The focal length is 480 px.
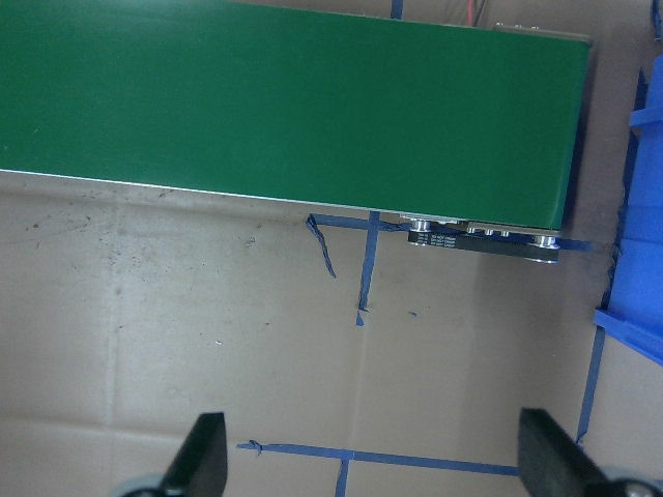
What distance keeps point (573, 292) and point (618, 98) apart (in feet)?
0.621

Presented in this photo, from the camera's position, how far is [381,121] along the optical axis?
388mm

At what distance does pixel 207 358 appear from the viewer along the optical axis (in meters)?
0.487

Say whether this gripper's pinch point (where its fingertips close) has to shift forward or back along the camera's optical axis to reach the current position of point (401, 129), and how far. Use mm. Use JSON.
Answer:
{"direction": "forward", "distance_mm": 229}

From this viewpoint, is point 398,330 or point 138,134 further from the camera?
point 398,330

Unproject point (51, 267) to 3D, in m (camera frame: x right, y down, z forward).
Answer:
(-0.286, 0.022, 0.478)

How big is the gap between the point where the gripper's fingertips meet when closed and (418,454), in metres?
0.379

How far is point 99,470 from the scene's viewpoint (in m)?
0.505

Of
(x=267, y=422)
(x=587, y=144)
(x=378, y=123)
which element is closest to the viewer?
(x=378, y=123)

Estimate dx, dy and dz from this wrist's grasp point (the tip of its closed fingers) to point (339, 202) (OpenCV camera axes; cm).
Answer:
(-1.0, -9.5, 23.5)

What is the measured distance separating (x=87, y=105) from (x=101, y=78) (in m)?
0.025

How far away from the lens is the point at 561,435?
0.126m

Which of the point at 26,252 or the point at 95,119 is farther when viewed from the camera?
the point at 26,252

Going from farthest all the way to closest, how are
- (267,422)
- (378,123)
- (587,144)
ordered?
(267,422) > (587,144) > (378,123)

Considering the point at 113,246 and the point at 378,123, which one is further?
the point at 113,246

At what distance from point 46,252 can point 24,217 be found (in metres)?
0.039

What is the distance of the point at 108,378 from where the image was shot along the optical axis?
49.2 centimetres

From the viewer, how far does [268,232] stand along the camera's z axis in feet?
1.545

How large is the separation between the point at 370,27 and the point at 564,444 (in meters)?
0.342

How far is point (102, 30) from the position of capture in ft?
1.256

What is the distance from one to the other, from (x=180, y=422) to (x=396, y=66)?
0.405 metres

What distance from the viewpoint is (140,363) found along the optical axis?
48.9cm

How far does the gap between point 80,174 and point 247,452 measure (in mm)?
317

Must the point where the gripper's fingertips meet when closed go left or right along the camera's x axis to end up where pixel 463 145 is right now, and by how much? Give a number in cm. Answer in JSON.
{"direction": "right", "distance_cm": 9.1}

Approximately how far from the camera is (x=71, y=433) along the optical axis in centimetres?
50.0

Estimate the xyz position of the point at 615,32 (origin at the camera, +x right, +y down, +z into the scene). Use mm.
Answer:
(259, -198, 442)

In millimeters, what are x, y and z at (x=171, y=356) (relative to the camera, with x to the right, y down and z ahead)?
(-169, 114, 488)
